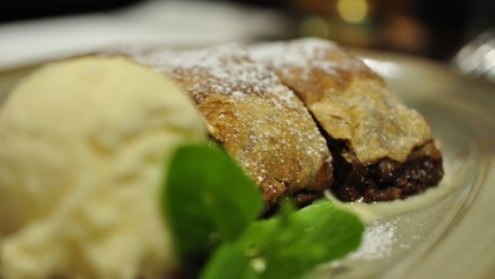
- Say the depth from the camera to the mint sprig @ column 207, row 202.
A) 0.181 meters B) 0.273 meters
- B
